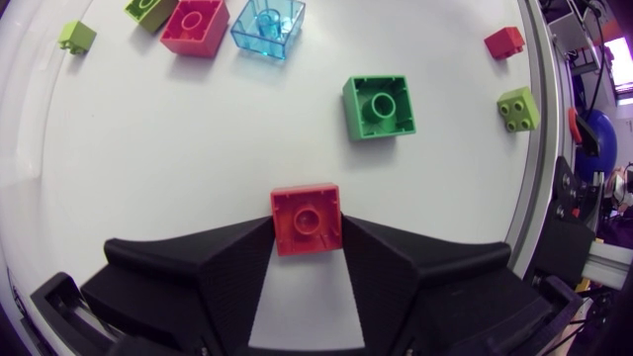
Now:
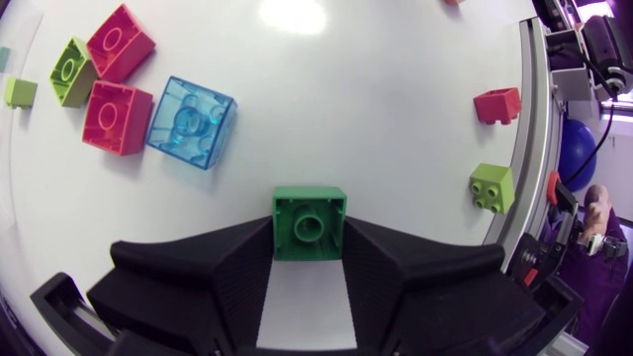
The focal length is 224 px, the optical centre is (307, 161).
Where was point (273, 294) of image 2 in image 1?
hidden
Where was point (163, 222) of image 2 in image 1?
[225, 119]
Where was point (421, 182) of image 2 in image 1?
[456, 95]
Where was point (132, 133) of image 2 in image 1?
[213, 31]
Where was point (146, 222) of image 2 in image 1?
[206, 120]
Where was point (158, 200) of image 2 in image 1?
[224, 97]
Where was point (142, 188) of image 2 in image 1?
[209, 88]
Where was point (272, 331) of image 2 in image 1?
[328, 262]
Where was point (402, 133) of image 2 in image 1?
[431, 54]
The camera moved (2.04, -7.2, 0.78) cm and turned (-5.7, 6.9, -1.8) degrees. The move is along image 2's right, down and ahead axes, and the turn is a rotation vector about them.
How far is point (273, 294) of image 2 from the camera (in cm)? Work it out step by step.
In image 1: hidden, so can't triangulate
Depth ≈ 12.0 cm
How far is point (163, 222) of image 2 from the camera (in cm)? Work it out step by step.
In image 1: (225, 119)
Lens distortion: too large to triangulate
Depth ≈ 10.4 cm
